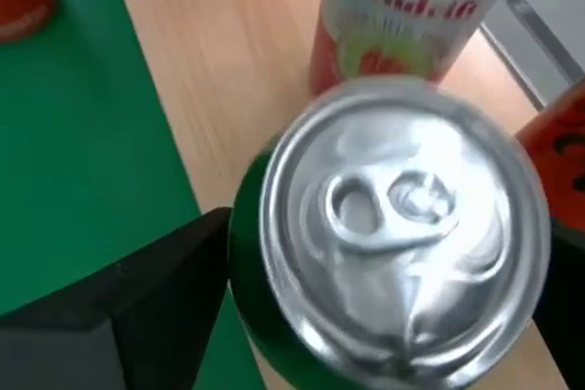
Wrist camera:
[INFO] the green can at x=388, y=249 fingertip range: 3.7cm.
